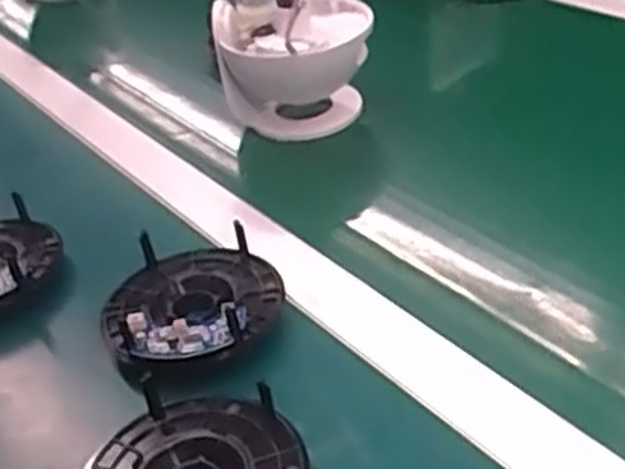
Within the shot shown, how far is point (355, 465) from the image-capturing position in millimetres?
399

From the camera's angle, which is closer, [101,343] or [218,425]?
[218,425]

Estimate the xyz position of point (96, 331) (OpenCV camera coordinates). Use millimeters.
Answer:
(-124, 55, 488)

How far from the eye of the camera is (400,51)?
3.298ft

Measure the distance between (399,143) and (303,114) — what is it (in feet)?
1.462

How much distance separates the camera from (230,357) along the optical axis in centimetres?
44.5

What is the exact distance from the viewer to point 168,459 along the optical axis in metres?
0.393

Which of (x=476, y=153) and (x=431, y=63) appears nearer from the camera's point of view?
(x=431, y=63)

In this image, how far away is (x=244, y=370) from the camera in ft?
1.441

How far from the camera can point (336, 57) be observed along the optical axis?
0.627 meters

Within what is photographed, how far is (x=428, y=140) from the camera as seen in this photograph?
1114mm

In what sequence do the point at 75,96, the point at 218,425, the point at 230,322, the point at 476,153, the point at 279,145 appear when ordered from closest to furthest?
the point at 218,425 → the point at 230,322 → the point at 279,145 → the point at 75,96 → the point at 476,153

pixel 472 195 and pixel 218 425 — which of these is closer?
pixel 218 425

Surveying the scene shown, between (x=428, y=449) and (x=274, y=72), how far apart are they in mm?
333

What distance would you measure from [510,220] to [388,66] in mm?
329

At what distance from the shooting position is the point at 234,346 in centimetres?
44.6

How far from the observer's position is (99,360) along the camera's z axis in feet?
1.602

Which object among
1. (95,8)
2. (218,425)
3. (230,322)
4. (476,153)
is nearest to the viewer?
(218,425)

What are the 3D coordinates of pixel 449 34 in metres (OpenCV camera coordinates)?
(0.160, -0.235, 1.006)

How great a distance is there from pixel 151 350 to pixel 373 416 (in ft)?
0.391

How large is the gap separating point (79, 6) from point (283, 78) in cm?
48.6

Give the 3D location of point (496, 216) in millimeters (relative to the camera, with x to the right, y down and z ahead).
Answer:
(260, -25, 1211)

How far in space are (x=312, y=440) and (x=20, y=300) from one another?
203 mm
